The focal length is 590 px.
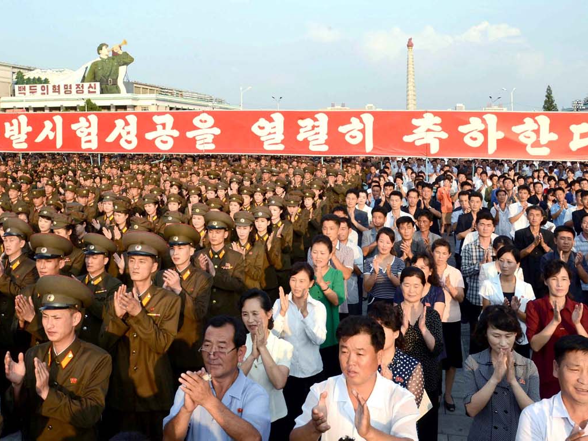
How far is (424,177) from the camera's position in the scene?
15070 millimetres

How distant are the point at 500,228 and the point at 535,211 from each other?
178 centimetres

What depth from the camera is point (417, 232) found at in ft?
22.5

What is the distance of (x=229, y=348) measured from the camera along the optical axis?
9.61ft

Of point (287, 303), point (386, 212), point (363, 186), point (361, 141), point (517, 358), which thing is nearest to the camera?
point (517, 358)

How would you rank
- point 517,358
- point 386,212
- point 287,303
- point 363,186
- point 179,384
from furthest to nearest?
point 363,186 → point 386,212 → point 179,384 → point 287,303 → point 517,358

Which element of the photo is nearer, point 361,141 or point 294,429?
point 294,429

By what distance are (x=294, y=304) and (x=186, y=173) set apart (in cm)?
1151

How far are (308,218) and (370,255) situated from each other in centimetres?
171

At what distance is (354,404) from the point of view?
100 inches

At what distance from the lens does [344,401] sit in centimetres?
256

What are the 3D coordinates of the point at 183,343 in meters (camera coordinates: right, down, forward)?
(-0.85, 0.94, 4.50)

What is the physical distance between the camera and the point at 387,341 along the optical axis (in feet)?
10.8

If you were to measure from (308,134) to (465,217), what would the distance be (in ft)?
22.0

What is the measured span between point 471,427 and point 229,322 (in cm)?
157

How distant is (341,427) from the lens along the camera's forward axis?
100 inches

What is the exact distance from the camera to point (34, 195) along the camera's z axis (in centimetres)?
1056

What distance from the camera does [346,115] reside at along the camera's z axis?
14.1 meters

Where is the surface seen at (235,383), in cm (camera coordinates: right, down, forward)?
(-29, 80, 289)

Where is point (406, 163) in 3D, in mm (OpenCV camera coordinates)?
(3923, -2005, 20791)

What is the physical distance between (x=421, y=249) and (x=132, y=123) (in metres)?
11.4

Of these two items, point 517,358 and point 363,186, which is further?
point 363,186
